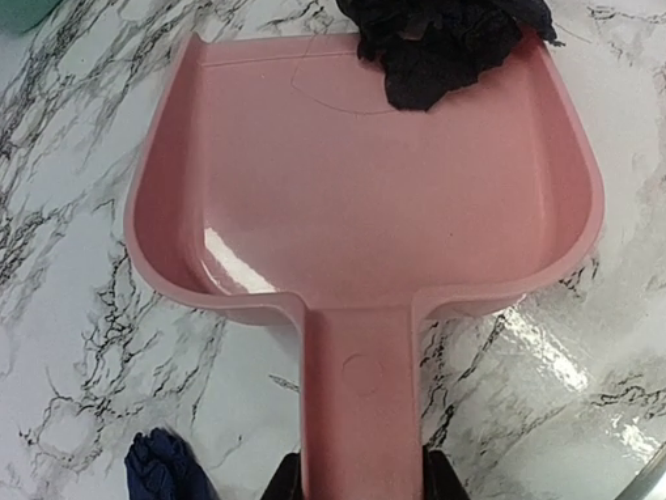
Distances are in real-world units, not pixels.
Operator: Straight-line distance, pixel x=315, y=458 to pixel x=156, y=160?
Robot: 0.101 m
Operator: Say the depth of pixel x=141, y=92.
Robot: Looks like 0.212 m.
Operator: How far is pixel x=18, y=84 to pixel x=93, y=244?
Robot: 0.169 m
Operator: I want to know how far pixel x=143, y=268 is from the camera.
Robot: I'd estimate 0.109 m.
Operator: What's farther from the viewpoint: pixel x=315, y=458 or pixel x=18, y=84?
Robot: Pixel x=18, y=84 is the more distant one.
Operator: camera to pixel x=93, y=244 distance pls
Robot: It's 0.206 m away.
